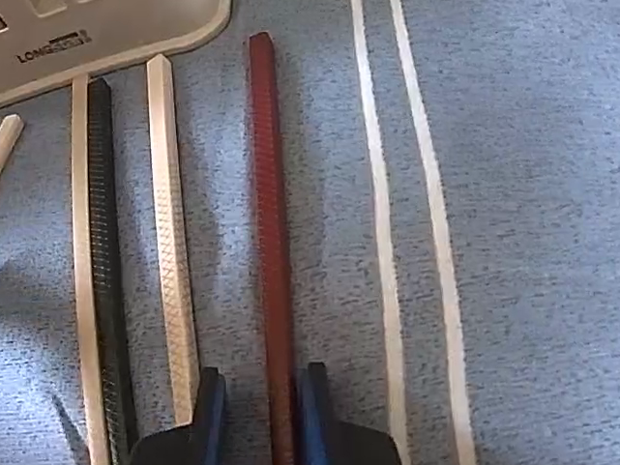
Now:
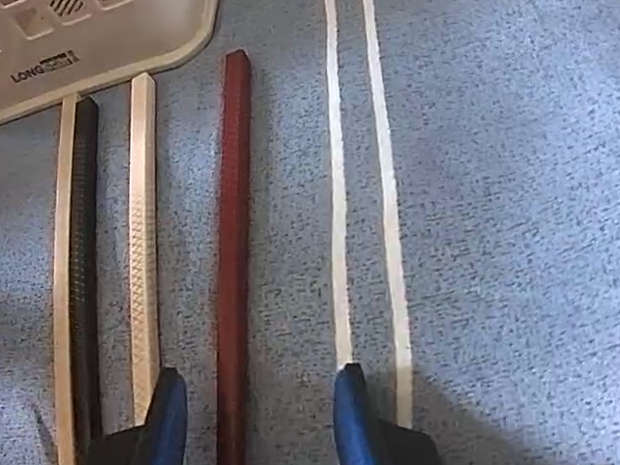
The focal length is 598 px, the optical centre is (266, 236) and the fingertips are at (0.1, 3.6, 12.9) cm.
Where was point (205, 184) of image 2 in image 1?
[236, 166]
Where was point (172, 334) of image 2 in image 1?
[209, 319]
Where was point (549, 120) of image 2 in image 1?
[584, 107]
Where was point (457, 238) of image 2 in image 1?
[501, 218]
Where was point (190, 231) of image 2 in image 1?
[222, 214]
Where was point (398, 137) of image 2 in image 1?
[434, 121]
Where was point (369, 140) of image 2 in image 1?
[406, 124]
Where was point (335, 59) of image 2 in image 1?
[363, 43]
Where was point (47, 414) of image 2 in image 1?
[72, 407]
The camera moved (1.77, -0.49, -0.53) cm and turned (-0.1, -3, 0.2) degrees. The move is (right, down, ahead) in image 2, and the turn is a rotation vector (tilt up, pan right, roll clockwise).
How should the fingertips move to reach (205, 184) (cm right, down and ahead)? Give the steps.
Same point in image 1: (236, 166)
Lens distortion: small
Without the rotation = (236, 166) rotated by (0.1, 3, -0.2) degrees = (267, 165)
Parallax in x = 267 - 205 = 62 px
Pixels from centre = 267 - 266 = 1 px
Depth = (focal length * move right - pixels from centre * move ahead) / parallax = (598 * 1.77 - 1 * (-0.53)) / 62 = (1058.46 - (-0.53)) / 62 = 1058.99 / 62 = 17.1 cm
Right of the camera = (x - centre x) * depth / focal length = (205 - 266) * 17.1 / 598 = -1.7 cm
Down from the camera = (y - centre y) * depth / focal length = (184 - 236) * 17.1 / 598 = -1.5 cm
Offset = (right, down, depth) - fingertips = (-1.7, -1.5, 17.1) - (0.1, 3.6, 12.9) = (-1.8, -5.1, 4.2) cm
If I closed now, would that point be between the fingertips? no
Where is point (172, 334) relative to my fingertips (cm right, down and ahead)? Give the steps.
Same point in image 1: (209, 319)
Lens distortion: small
Without the rotation = (209, 319) rotated by (0.1, 3, -0.2) degrees = (241, 318)
Parallax in x = 241 - 172 = 69 px
Pixels from centre = 241 - 266 = -25 px
Depth = (focal length * move right - pixels from centre * move ahead) / parallax = (598 * 1.77 - (-25) * (-0.53)) / 69 = (1058.46 - 13.25) / 69 = 1045.21 / 69 = 15.1 cm
Right of the camera = (x - centre x) * depth / focal length = (172 - 266) * 15.1 / 598 = -2.4 cm
Down from the camera = (y - centre y) * depth / focal length = (334 - 236) * 15.1 / 598 = 2.5 cm
Offset = (right, down, depth) - fingertips = (-2.4, 2.5, 15.1) - (0.1, 3.6, 12.9) = (-2.5, -1.1, 2.2) cm
If I closed now, would that point be between the fingertips? no
